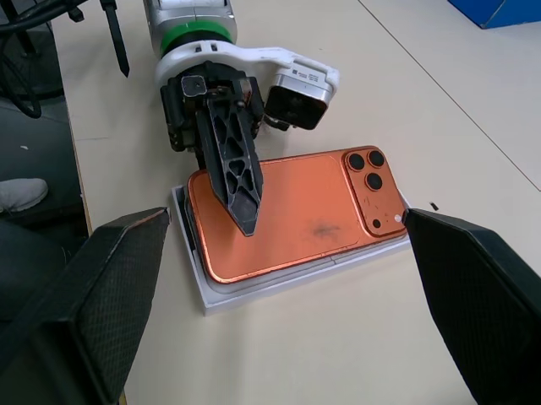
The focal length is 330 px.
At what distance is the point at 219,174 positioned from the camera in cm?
18.1

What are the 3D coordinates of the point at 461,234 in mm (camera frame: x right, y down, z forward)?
(43, 7, 73)

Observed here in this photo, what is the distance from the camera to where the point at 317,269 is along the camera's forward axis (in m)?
0.234

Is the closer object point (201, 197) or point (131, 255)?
point (131, 255)

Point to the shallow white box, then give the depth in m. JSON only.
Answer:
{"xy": [253, 295], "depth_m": 0.219}

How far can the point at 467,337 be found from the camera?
2.78 inches

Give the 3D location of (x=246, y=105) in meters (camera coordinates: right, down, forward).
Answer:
(-0.013, -0.059, 0.204)

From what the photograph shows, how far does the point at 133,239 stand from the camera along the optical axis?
74 millimetres

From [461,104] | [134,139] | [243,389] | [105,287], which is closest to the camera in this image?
[105,287]

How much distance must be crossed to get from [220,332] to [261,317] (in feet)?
0.092

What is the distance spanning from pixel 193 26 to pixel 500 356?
0.226 meters

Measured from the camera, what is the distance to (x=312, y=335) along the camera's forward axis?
0.708 feet

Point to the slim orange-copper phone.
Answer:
(291,211)

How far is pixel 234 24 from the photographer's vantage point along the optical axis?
0.230 metres

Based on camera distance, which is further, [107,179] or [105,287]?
[107,179]

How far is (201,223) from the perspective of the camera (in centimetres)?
20.9

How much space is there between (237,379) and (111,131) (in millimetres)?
223

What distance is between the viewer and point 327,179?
0.250 m

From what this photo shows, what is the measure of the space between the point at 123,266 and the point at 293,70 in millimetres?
185
